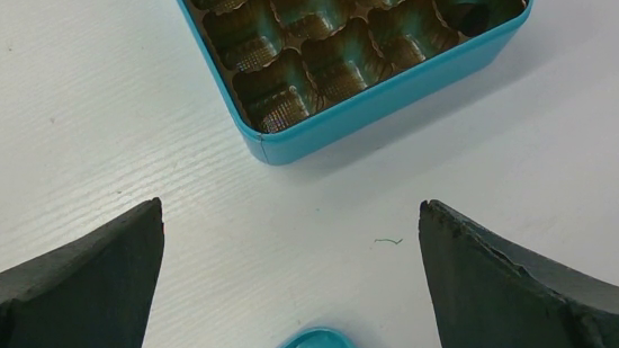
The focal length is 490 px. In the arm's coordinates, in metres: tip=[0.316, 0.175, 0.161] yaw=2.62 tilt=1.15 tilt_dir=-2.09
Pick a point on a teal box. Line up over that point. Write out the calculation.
Teal box: pixel (334, 34)
Spot straight below the gripper: (296, 248)
Offset right in the image ≈ 0.023 m
Offset up in the image ≈ 0.122 m
Image right, in the arm's axes = (cos(yaw), sin(yaw)) = (cos(2.62), sin(2.62)) = (-0.867, 0.498)
Image up, in the arm's axes = (-sin(yaw), cos(yaw)) = (-0.498, -0.867)
Move = offset right × image right + offset up × image up = 0.023 × (-0.867, 0.498) + 0.122 × (-0.498, -0.867) = (-0.081, -0.094) m
Goal = tip + move = (0.316, 0.175) + (-0.081, -0.094) = (0.235, 0.081) m
Length of the move = √((-0.081)² + (-0.094)²) = 0.124 m
Lined up before the move (within 0.02 m)? 0.124 ≥ 0.02, so no
